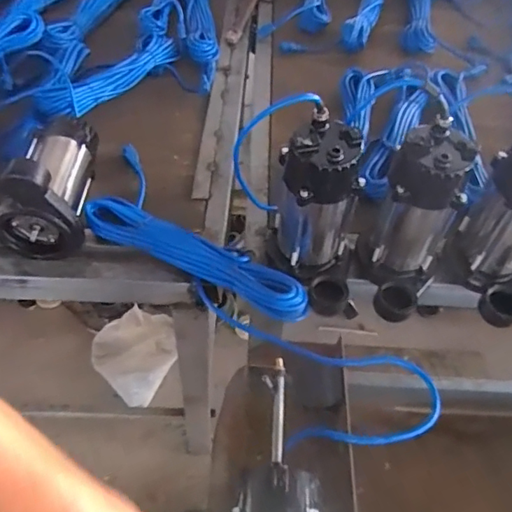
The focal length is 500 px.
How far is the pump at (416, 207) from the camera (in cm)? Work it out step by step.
Opposite edges: (451, 121), (373, 306)
Physical size ≈ 26.0 cm
Apparent size = √((451 − 373)² + (306 − 121)²) = 201 px
Depth = focal length × physical size / apparent size = 500 × 26.0 / 201 = 64.7 cm
